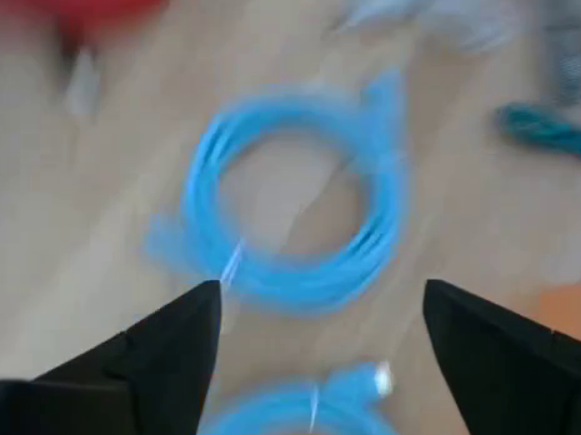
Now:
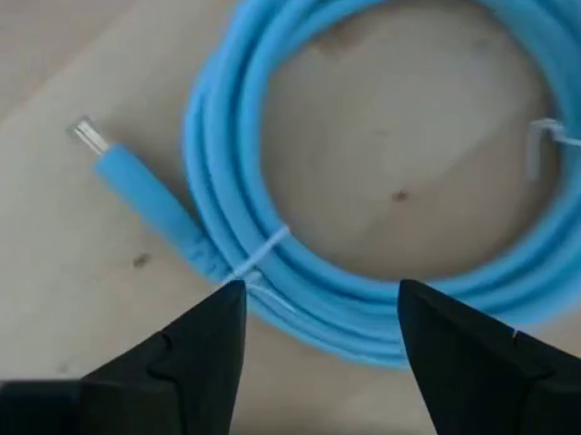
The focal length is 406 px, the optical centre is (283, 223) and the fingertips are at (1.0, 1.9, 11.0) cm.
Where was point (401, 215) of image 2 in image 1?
[302, 224]
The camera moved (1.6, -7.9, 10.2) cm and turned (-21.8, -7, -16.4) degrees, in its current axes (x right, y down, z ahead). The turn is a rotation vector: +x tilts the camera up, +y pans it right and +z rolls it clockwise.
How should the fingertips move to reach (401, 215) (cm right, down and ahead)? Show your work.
Same point in image 1: (302, 224)
Lens distortion: small
Corrected for the turn = (302, 224) rotated by (21.8, 7, 16.4) degrees = (378, 76)
Shift in y = 76 - 215 = -139 px
Pixels from centre = 76 - 223 = -147 px
Depth = (focal length * move down - pixels from centre * move ahead) / shift = (406 * (-7.9) - (-147) * 10.2) / (-139) = (-3207.4 - (-1499.4)) / (-139) = -1708 / (-139) = 12.3 cm
Right of the camera = (x - centre x) * depth / focal length = (401 - 283) * 12.3 / 406 = 3.6 cm
Down from the camera = (y - centre y) * depth / focal length = (215 - 223) * 12.3 / 406 = -0.2 cm
From the fingertips = (right, down, depth) - fingertips = (3.6, -0.2, 12.3) - (1.0, 1.9, 11.0) = (2.6, -2.1, 1.3) cm
Between the fingers? no
